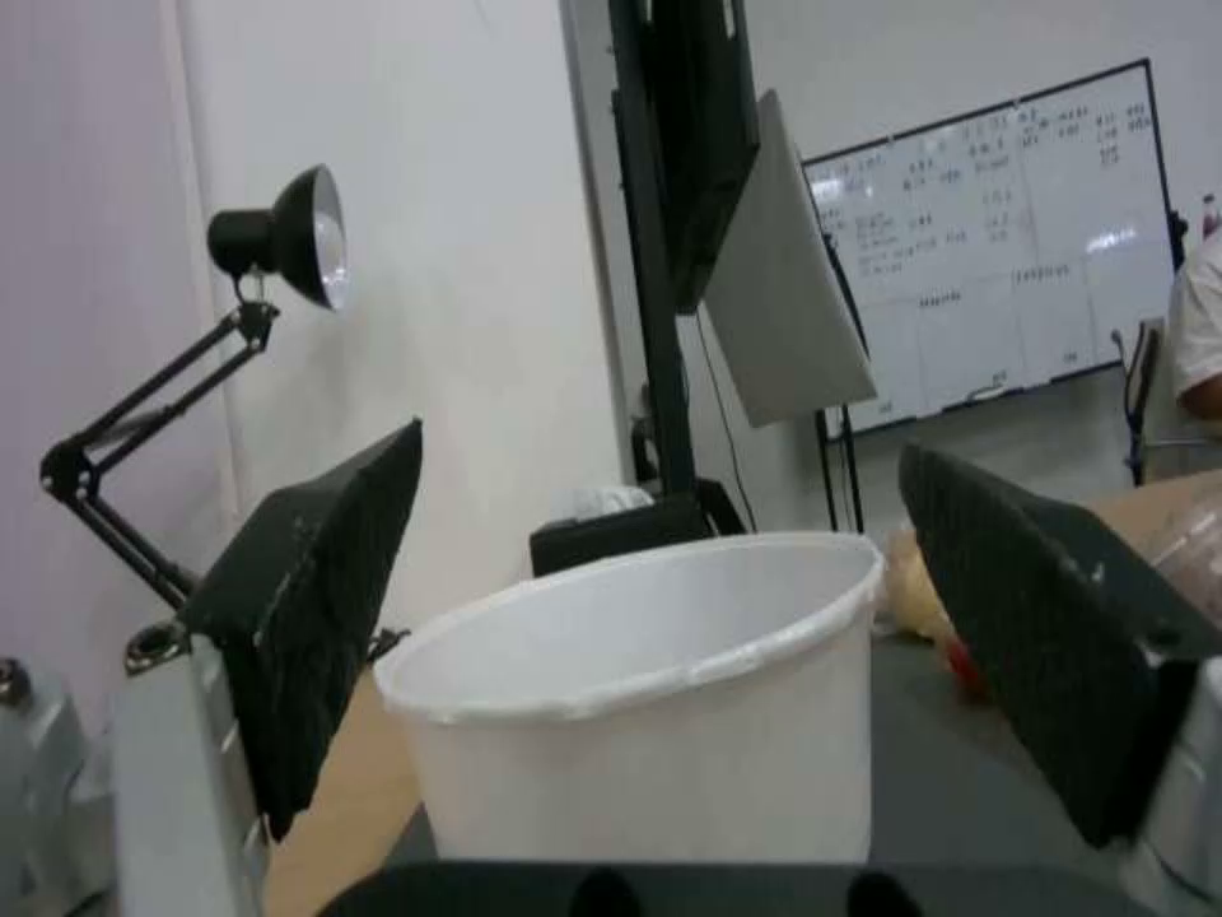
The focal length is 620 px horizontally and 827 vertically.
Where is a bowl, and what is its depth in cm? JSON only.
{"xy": [651, 712], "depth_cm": 19.3}
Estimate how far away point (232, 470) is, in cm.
83.2
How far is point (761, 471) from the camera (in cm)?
299.5
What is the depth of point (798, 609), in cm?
33.1
